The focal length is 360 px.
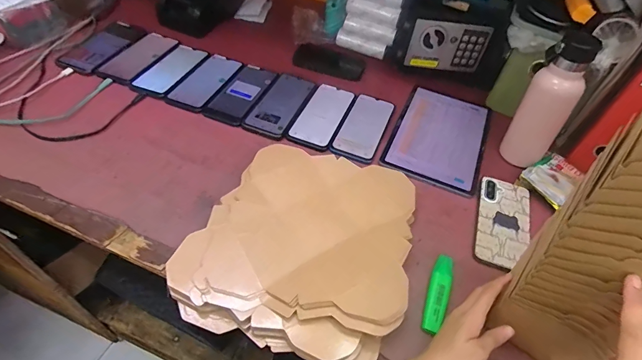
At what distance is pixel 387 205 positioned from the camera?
0.510m

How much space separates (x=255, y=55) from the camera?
35.77 inches

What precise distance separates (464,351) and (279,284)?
8.42 inches

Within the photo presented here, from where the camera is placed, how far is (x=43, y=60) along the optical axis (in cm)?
70.0

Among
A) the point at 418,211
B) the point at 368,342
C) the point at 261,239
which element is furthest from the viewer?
the point at 418,211

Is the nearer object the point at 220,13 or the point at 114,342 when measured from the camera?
the point at 220,13

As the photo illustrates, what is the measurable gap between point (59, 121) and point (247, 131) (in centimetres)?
30.3

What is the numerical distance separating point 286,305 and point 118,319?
31.93 inches

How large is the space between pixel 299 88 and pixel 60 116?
40.8 cm

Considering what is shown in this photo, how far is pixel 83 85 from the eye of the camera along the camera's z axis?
0.665 meters

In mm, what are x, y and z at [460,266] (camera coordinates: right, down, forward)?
(193, 119, 480)

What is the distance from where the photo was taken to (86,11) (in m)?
0.790

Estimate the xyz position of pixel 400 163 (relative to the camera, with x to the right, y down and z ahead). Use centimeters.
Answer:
(13.4, -2.7, 59.3)

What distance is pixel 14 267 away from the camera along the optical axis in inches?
32.67

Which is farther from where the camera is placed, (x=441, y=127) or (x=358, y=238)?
(x=441, y=127)

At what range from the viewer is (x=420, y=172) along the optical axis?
0.586 m

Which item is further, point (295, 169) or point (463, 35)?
point (463, 35)

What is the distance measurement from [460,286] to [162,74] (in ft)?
2.055

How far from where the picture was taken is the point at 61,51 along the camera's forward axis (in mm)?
721

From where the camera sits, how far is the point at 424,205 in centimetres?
54.3

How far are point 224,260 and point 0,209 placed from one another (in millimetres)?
493

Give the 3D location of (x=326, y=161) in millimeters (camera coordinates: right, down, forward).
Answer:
(10, -28, 551)

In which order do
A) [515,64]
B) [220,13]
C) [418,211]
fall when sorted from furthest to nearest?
[220,13] > [515,64] > [418,211]
